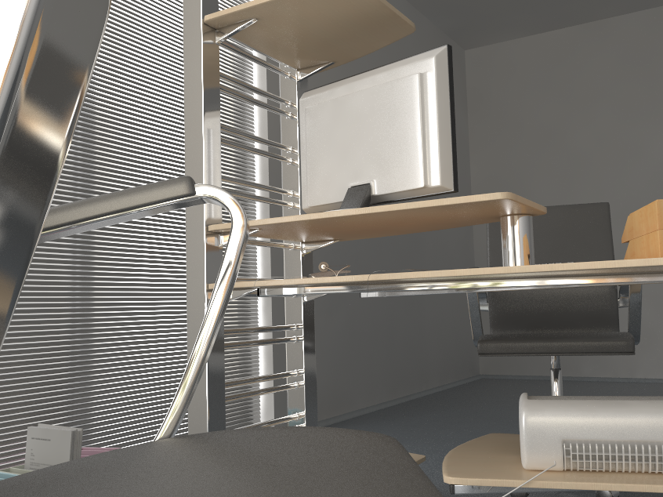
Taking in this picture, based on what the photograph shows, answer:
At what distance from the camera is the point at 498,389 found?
526 cm

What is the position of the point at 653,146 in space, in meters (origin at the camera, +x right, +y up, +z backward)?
(2.57, 0.81, -5.53)

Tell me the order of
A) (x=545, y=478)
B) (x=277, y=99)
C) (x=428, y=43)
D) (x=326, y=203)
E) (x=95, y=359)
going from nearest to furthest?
(x=545, y=478) < (x=326, y=203) < (x=277, y=99) < (x=95, y=359) < (x=428, y=43)

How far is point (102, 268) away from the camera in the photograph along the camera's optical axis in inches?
108

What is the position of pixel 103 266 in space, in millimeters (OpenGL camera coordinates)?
(-903, -73, -2755)

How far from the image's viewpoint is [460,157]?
6.12 meters

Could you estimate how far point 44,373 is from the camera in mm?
2490

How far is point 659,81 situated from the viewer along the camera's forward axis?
554 centimetres

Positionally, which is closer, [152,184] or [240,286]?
[152,184]

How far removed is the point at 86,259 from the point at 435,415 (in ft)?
7.62

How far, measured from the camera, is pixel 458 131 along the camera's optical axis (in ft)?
20.1

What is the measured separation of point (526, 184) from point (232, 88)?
132 inches

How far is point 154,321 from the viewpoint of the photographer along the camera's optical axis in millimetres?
2966

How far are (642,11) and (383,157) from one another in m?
4.82

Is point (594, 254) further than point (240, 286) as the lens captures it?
Yes

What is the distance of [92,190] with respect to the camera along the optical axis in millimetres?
2739

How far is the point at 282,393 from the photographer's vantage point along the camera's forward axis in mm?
3601

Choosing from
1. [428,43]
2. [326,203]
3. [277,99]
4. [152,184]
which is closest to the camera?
[152,184]

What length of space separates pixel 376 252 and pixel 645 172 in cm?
249

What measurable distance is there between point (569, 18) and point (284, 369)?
13.1 ft

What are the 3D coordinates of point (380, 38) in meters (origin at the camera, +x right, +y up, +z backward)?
(0.15, 0.63, -2.09)

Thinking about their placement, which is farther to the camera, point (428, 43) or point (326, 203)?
point (428, 43)

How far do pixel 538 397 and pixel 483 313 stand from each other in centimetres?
467
